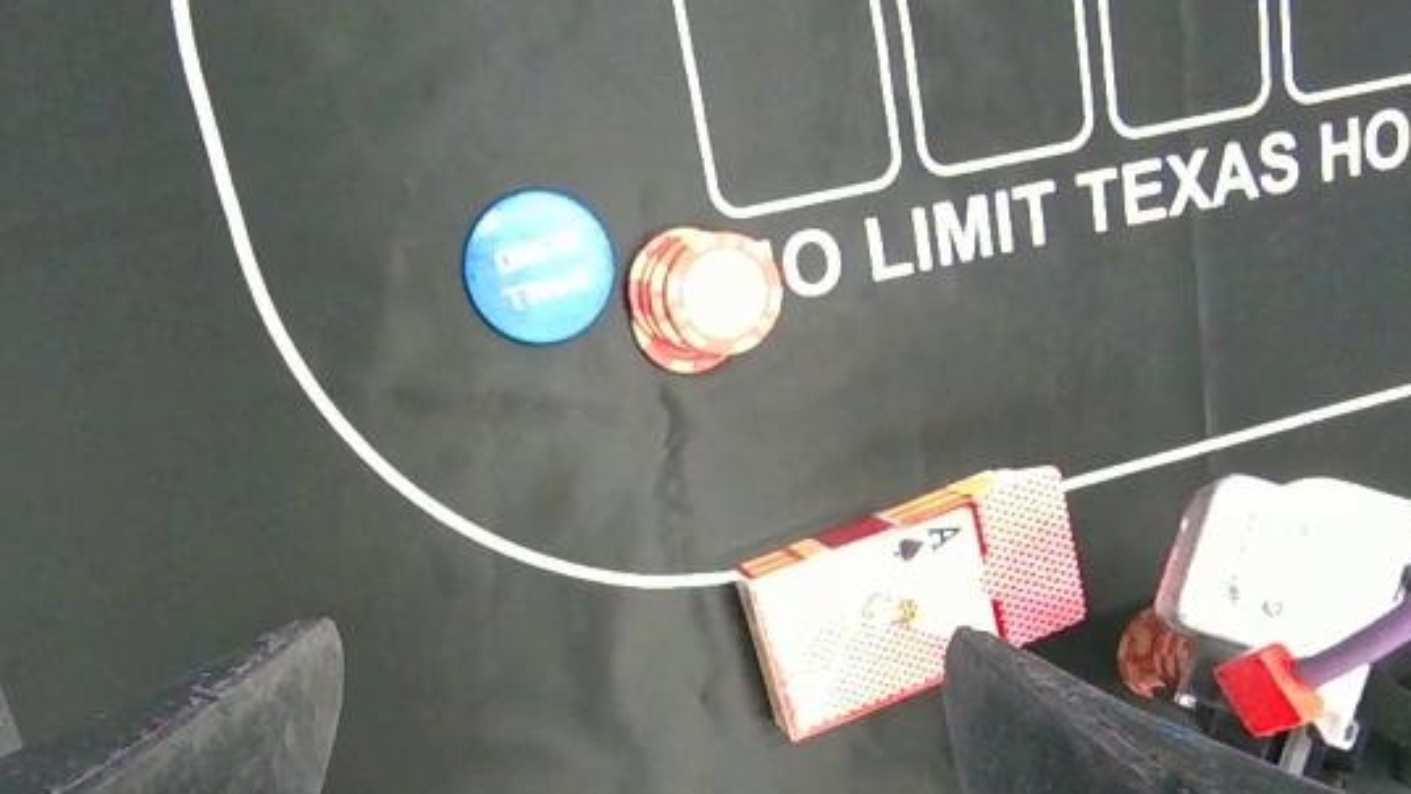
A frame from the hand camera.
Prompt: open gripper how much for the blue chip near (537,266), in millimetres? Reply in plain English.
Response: The real width of the blue chip near (537,266) is roughly 50 millimetres.

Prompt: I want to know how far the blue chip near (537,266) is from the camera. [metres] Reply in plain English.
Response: The depth of the blue chip near (537,266) is 0.335 metres.

